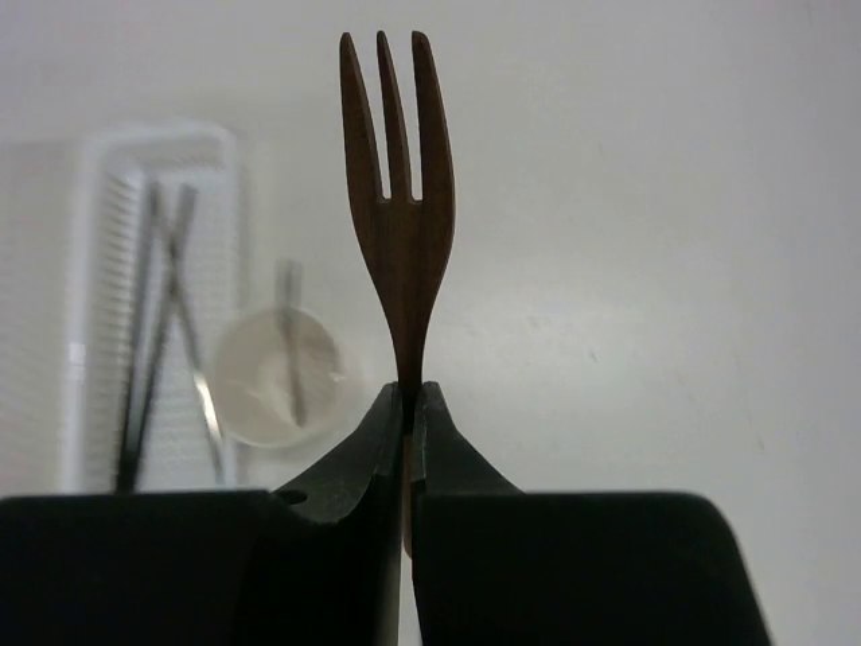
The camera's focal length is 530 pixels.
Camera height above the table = 36.1 centimetres
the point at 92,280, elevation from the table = 3.5 centimetres
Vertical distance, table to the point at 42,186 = 0.0 centimetres
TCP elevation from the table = 21.1 centimetres
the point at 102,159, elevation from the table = 3.5 centimetres
